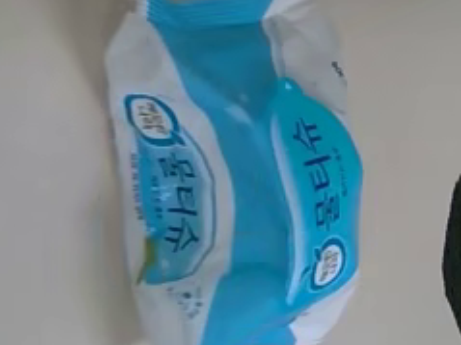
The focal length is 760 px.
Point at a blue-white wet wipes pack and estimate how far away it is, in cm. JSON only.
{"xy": [238, 159], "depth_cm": 22.9}
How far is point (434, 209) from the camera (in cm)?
39.5
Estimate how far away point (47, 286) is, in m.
0.249
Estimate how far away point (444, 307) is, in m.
0.406
